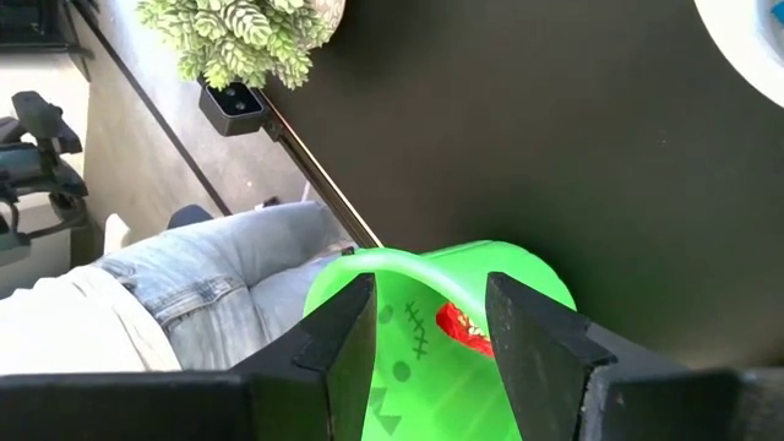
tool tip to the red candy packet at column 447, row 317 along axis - 5.4 in
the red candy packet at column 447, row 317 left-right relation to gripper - Right
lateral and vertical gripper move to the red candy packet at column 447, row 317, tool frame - Right 0.9 in and down 4.1 in
